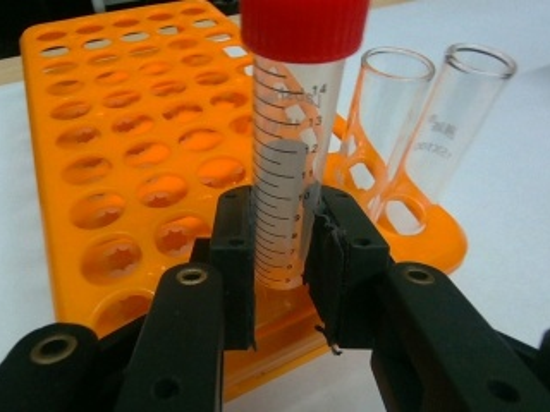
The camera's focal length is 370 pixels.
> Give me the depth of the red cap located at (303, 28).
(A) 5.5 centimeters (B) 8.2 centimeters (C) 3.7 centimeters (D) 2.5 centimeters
A
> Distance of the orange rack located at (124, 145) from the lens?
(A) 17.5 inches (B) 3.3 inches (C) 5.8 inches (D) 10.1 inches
C
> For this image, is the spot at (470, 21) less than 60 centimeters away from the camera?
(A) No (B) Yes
B
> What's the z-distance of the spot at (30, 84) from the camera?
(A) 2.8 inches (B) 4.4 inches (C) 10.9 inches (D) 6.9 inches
D
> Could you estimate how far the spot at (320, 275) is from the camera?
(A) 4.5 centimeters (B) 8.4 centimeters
B
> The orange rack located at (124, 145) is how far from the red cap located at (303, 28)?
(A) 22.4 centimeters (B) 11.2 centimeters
B
